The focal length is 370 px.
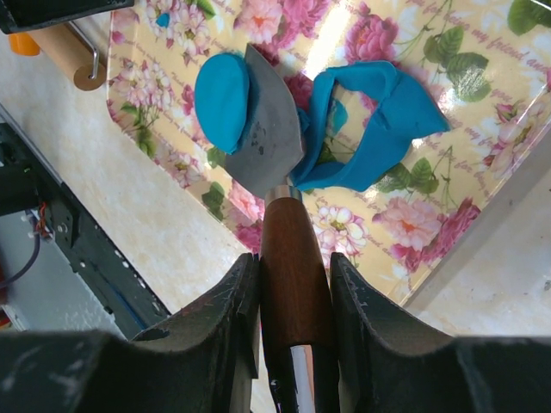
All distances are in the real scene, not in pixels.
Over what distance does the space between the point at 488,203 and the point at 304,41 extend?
131 millimetres

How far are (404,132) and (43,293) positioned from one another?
0.710 metres

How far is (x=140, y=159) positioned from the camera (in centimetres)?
36.5

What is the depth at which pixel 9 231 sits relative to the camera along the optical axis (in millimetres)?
692

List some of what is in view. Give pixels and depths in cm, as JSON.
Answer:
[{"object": "ragged blue dough scrap", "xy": [377, 120], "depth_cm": 17.9}, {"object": "blade", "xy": [269, 142], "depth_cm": 23.4}]

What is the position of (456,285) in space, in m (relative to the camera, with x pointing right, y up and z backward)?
(0.101, -0.044, -0.198)

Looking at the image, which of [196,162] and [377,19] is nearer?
[377,19]

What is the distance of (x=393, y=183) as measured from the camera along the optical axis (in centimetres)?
20.0

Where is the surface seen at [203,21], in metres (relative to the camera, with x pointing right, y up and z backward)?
(-0.048, 0.124, -0.254)

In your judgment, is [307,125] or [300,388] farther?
[307,125]

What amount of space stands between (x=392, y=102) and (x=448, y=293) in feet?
0.365

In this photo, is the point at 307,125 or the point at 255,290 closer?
the point at 255,290

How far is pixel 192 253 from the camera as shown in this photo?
0.357m

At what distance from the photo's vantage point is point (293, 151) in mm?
219

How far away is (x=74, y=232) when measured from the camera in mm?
505

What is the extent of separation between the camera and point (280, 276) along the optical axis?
13.1 centimetres

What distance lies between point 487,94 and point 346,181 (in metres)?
0.079

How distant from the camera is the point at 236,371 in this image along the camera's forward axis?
0.075 metres
